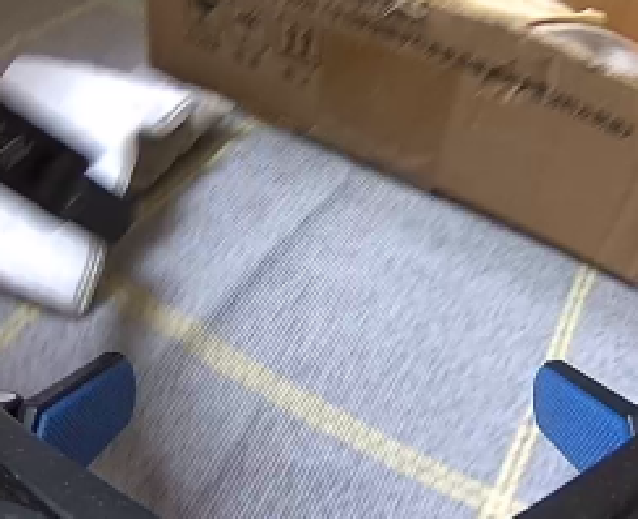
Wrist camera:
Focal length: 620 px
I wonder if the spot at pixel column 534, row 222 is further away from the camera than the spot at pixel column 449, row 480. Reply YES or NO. YES
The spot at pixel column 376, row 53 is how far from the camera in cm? 21.9 cm
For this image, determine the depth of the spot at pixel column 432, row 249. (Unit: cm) 23.1 cm
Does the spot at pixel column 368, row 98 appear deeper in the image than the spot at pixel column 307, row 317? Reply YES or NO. YES
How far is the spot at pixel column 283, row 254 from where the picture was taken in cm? 22.0 cm
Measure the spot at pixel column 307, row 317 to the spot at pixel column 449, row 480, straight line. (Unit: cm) 7.0 cm
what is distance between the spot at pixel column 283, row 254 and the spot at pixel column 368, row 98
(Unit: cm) 6.9 cm
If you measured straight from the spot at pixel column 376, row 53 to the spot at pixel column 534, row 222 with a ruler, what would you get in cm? 8.8 cm
